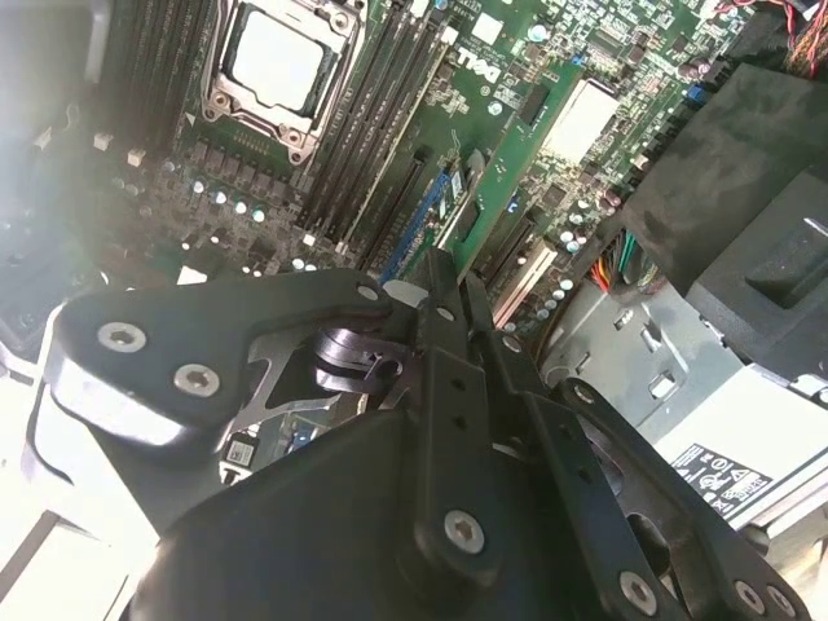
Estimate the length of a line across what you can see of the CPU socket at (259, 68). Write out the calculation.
True size ≈ 7.5 cm
Endpoints: (211, 59), (343, 86)
Size in the image = √((343 - 211)² + (86 - 59)²) = 135 px
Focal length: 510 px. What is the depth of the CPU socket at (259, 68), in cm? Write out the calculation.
Distance from the camera = focal length · true size / size in the image = 510 · 7.5 / 135 = 28.3 cm
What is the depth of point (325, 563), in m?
0.06
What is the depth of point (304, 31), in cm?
27.7
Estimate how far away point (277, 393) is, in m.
0.10
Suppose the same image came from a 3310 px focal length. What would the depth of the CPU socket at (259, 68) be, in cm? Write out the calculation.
Distance from the camera = focal length · true size / size in the image = 3310 · 7.5 / 135 = 183.9 cm
